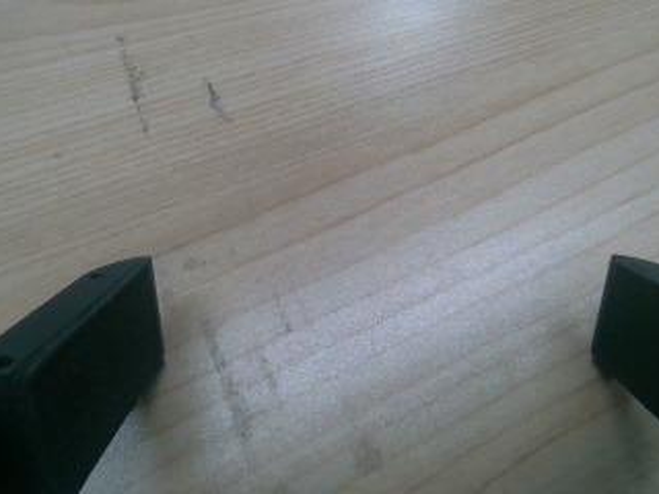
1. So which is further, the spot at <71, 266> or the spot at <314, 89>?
spot at <314, 89>
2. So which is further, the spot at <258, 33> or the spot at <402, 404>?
spot at <258, 33>
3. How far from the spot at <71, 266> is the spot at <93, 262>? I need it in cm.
0.5
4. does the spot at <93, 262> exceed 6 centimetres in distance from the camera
yes
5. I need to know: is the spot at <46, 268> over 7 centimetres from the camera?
yes
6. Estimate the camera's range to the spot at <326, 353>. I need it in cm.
10.1
